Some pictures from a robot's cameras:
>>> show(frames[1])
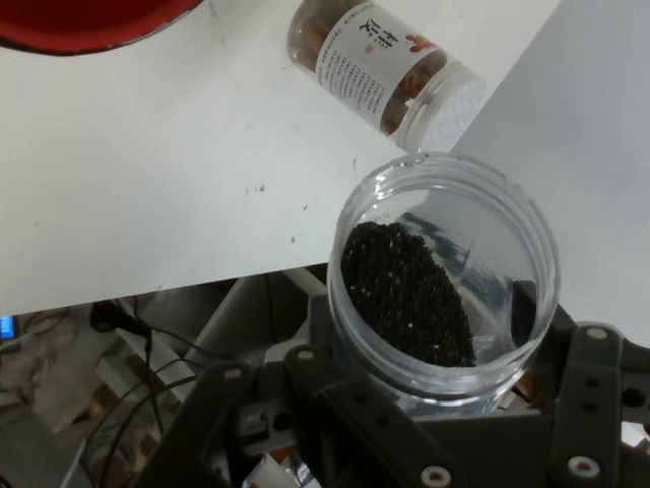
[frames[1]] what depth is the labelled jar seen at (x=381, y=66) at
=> 37.0 cm
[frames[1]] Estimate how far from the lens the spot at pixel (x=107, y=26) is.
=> 22.4 cm
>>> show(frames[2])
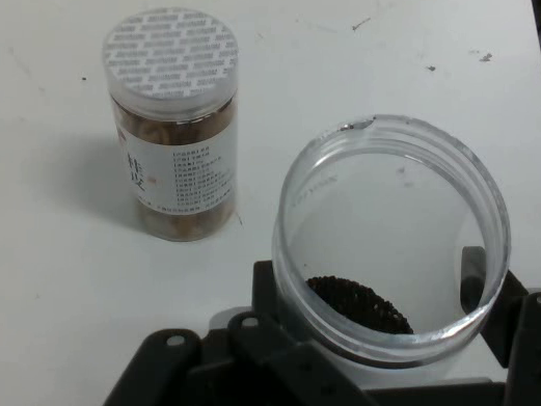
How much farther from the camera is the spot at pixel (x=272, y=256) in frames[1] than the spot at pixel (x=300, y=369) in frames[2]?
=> 51.3 cm
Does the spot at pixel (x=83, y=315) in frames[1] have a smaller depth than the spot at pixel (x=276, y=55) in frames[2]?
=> nope
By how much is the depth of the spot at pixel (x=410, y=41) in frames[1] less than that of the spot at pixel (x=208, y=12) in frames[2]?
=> 12.9 cm
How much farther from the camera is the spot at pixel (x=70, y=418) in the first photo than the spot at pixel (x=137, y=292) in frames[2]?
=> 126.9 cm
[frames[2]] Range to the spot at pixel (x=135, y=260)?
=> 36.4 cm
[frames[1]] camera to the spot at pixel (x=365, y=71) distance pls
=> 37.5 cm
